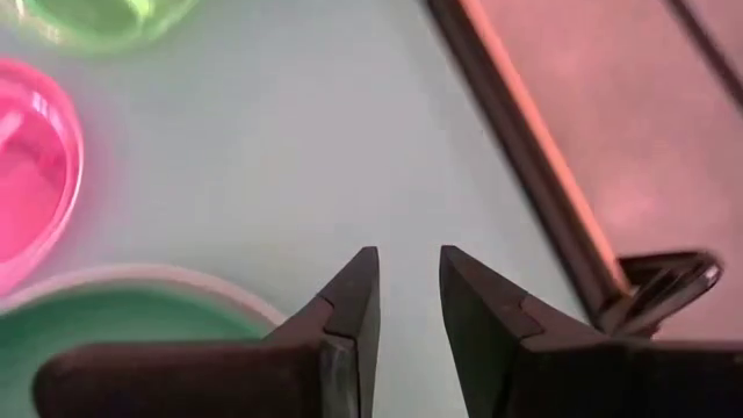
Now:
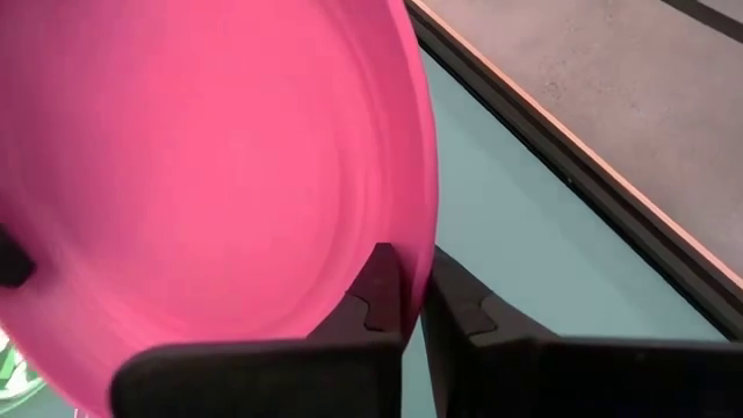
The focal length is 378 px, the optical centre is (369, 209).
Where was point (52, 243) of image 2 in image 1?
out of view
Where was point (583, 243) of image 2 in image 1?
[443, 123]
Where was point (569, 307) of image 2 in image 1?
[412, 179]
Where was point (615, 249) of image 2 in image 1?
[471, 134]
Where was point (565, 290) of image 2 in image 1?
[414, 164]
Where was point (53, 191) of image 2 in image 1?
out of view
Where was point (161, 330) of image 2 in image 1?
out of view
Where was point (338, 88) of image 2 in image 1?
out of view
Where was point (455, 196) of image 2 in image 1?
[332, 52]
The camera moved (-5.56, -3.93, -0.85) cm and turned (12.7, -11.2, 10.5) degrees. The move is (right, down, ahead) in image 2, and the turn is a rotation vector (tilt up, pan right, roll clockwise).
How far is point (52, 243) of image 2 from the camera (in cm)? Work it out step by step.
Same point in image 1: out of view, so can't triangulate
Depth by eye ≈ 15.8 cm
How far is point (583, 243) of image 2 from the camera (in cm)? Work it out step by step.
Same point in image 1: (443, 123)
Lens distortion: small
With the camera's turn undone = (443, 123) rotated by (-12.7, 11.2, -10.5) degrees = (510, 187)
Parallax in x = 510 − 583 = -73 px
Pixels from centre = 510 − 369 = 141 px
Depth = (focal length × move right − pixels from centre × move ahead) ÷ parallax = (378 × (-5.56) − 141 × (-0.85)) ÷ (-73) = (-2101.68 − (-119.85)) ÷ (-73) = -1981.83 ÷ (-73) = 27.1 cm
